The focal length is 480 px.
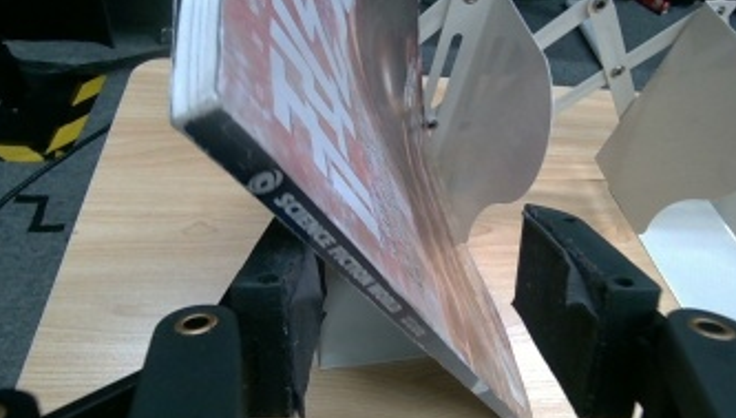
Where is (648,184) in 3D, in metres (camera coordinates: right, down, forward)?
(0.191, -0.017, 0.322)

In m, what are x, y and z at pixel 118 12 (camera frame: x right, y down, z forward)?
(-0.704, -0.555, 1.364)

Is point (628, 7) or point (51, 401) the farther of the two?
point (628, 7)

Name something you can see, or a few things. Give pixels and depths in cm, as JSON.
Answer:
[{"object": "white folding metal rack", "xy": [703, 158], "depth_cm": 27.6}, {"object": "red glossy science fiction magazine", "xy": [350, 171], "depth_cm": 10.4}]

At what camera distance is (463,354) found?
0.456ft

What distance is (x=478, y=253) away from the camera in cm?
32.9

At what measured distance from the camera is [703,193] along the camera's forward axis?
0.277m

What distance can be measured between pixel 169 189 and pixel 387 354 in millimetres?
186

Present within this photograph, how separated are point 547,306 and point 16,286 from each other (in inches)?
43.08

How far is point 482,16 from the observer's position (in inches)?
10.20

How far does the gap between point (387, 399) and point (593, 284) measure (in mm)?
211

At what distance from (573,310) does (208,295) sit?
247mm

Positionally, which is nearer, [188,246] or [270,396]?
[270,396]

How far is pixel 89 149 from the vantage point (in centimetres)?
115.2

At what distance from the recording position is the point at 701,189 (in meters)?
0.279

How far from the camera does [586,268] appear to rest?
7.7 cm

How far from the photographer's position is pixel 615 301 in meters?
0.070
